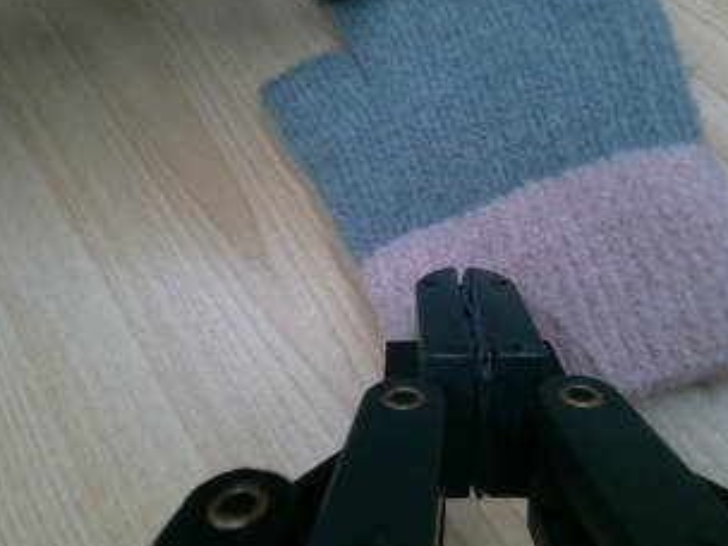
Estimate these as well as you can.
**What's the distance from my viewpoint to the point at 178,235 in millimeters?**
149

**Tell which is farther away: the point at 674,422 or the point at 429,149.**
point at 429,149

**Is the camera closer to the point at 659,187 than to the point at 391,58?**
yes

**If you measured straight from the point at 101,470 to the point at 178,235 with a ruler, what would you get in millimeters?**
62

**The point at 70,369 is how far from the camera in millimeters?**
144

**Find the distance between the point at 429,149 and the point at 391,58. In millimeters, please.**
31

